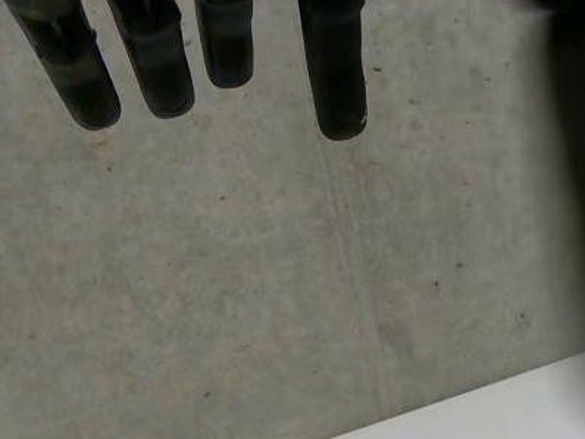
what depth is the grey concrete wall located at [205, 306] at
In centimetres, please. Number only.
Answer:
66.5
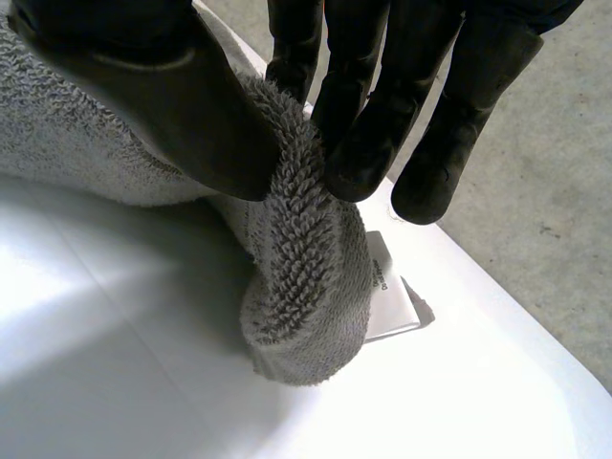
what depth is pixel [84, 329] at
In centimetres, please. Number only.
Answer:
15.0
